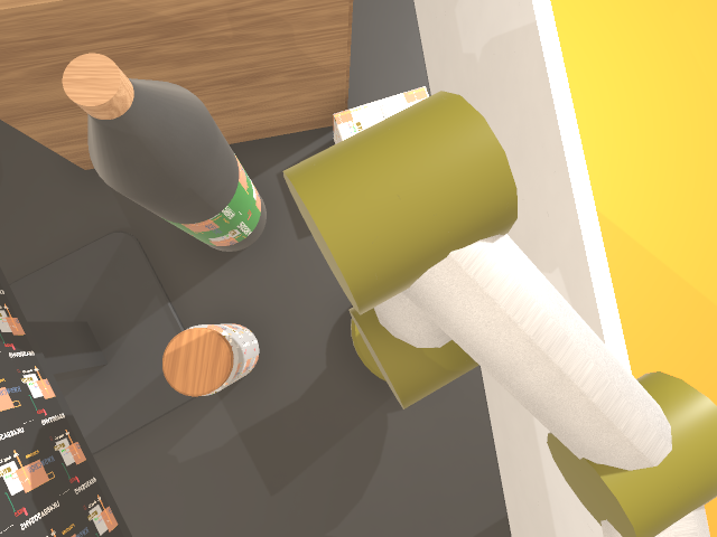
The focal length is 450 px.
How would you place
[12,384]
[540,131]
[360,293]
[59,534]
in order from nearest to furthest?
[360,293]
[59,534]
[12,384]
[540,131]

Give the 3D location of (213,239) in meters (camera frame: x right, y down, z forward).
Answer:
(-0.150, -0.030, 0.462)

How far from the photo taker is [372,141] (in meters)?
0.246

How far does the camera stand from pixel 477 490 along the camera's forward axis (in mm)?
521

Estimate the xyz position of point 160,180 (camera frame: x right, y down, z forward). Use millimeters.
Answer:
(-132, -59, 297)

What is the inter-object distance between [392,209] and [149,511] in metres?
0.479

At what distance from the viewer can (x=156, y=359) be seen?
51.1 cm

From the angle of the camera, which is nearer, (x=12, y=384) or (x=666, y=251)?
(x=12, y=384)

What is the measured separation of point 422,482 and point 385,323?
0.275 metres

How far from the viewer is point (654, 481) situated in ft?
1.078

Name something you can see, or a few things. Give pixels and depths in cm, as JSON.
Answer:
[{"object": "jar", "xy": [208, 358], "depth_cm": 39.1}, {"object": "bottle", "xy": [165, 153], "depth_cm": 28.5}]

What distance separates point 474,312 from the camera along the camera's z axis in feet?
0.899

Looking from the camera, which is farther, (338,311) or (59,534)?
(338,311)

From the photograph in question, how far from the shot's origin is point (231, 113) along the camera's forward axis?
1.582 ft

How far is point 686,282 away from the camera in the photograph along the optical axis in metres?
1.322

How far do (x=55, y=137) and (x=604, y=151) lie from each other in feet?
4.622

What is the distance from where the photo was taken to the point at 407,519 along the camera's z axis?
0.514 metres

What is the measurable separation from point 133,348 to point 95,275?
0.097 meters
